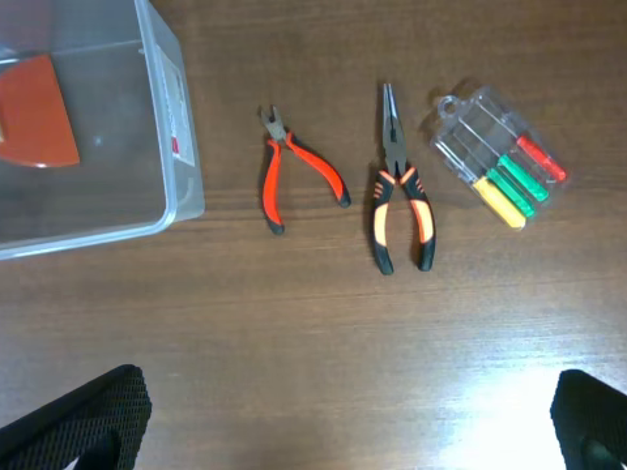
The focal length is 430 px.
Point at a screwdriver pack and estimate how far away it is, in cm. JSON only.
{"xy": [489, 144], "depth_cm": 37.8}
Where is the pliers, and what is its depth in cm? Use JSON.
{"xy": [399, 174], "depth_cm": 38.1}
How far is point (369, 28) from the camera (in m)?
0.379
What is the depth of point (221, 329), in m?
0.390
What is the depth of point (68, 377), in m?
0.391
